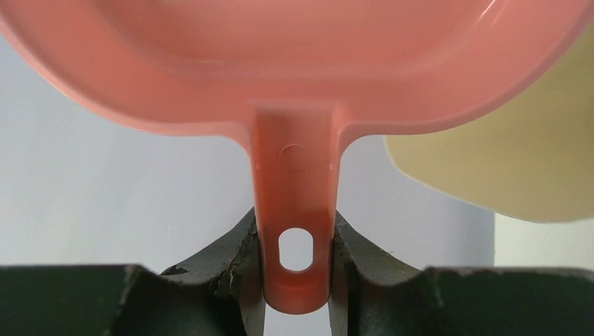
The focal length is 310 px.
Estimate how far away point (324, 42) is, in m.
0.107
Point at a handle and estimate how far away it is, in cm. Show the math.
Position in the image: (295, 157)
Opposite edges: (256, 209), (335, 209)
Size in the image = 335 - 256 = 79 px
Real size ≈ 2.6 cm
Distance = focal length · real size / size in the image = 310 · 2.6 / 79 = 10.2 cm
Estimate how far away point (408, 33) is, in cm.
10.5
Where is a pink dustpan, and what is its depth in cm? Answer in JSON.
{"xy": [291, 106], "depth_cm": 9.1}
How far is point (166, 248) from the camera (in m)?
0.417
